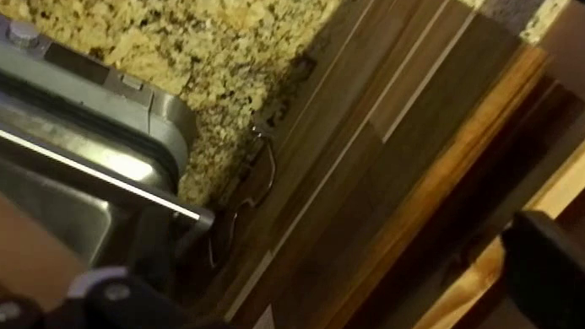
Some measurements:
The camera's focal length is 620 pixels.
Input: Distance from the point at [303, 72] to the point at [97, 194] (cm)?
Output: approx 27.5 centimeters
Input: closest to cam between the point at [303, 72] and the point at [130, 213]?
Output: The point at [130, 213] is the nearer one.
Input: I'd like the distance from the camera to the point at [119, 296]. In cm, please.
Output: 11.0 centimeters, roughly.
